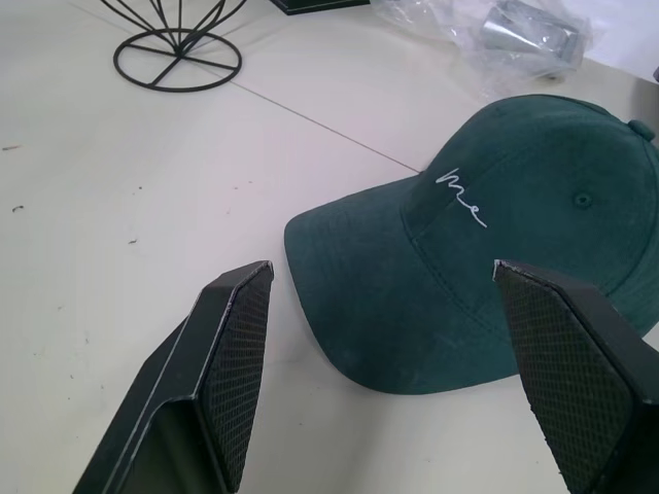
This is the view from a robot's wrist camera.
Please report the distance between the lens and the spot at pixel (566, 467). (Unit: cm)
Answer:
7.0 centimetres or so.
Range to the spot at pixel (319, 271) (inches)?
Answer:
Around 9.1 inches.
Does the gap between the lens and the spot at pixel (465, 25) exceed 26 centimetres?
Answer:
yes
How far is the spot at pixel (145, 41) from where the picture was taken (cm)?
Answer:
About 40.5 centimetres from the camera.
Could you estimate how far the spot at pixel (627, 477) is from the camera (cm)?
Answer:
6.0 centimetres or so.
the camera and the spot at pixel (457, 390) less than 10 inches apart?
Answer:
yes
